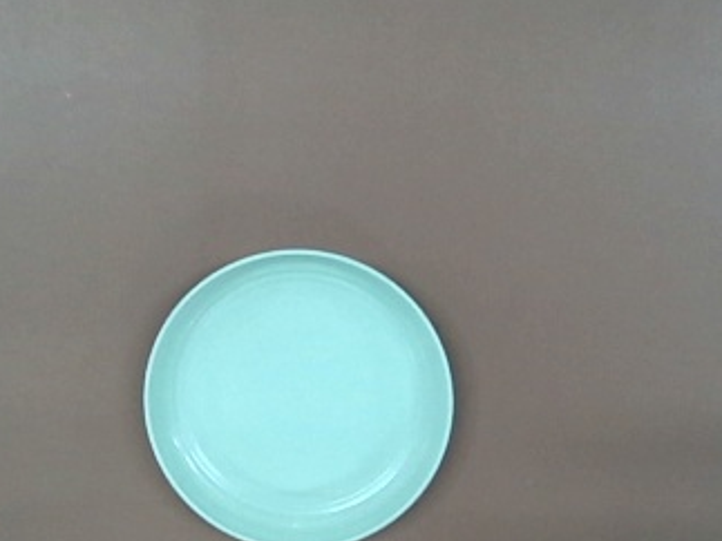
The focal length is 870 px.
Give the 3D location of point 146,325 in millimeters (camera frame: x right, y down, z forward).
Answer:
(-142, 37, 569)

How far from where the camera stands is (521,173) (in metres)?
0.56

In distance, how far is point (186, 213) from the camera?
563 millimetres

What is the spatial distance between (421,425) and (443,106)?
204 millimetres

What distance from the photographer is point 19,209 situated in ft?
1.85

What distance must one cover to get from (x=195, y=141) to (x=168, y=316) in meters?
0.11

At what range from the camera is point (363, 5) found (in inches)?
21.74

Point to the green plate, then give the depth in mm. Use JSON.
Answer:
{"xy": [296, 396], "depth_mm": 567}

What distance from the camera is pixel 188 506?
1.901 feet

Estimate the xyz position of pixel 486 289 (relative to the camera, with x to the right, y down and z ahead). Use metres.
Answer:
(0.081, 0.013, 0.566)

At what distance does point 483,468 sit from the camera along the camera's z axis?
0.57 metres

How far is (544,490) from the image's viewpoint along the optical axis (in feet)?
1.89

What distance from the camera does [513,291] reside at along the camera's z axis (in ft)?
1.86

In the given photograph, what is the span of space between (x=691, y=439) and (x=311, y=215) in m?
0.29

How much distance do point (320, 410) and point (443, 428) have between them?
8.2 centimetres
